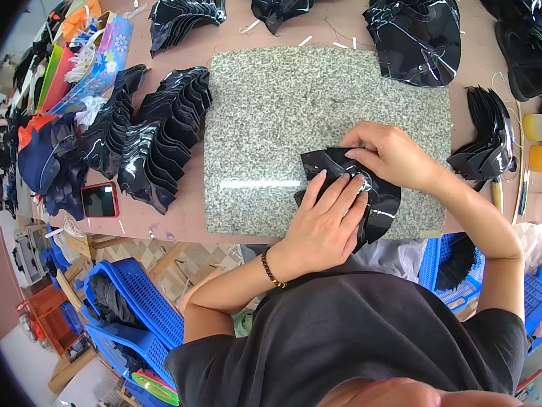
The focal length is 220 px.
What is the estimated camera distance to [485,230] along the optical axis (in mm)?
193

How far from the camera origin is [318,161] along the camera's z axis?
0.993ft

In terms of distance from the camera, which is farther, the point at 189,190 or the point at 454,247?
the point at 454,247

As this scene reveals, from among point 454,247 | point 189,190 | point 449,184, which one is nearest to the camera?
point 449,184

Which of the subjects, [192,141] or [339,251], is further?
[192,141]

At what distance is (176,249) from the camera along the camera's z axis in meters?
0.96

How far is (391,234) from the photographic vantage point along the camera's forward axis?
1.003 ft

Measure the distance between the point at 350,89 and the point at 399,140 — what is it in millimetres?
118

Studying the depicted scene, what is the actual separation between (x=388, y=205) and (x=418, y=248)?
0.18m

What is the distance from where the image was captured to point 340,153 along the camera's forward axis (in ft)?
0.94

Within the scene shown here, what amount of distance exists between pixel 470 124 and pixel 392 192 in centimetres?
21.9

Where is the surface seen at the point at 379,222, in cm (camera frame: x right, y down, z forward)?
(15.8, 2.9, 29.5)

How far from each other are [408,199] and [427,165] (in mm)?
93

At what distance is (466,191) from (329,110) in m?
0.22

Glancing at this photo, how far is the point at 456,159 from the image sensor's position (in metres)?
0.26

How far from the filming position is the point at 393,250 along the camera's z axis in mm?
354

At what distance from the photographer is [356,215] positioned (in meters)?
0.28

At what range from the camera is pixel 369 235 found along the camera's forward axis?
0.31 metres

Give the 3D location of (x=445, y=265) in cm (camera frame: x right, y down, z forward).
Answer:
(70.1, 26.5, 67.4)

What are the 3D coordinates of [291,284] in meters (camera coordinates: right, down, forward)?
(0.027, 0.119, 0.310)

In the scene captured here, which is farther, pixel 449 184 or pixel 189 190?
pixel 189 190

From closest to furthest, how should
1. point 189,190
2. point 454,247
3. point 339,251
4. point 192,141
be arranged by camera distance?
point 339,251
point 192,141
point 189,190
point 454,247

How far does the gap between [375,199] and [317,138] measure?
0.400 feet
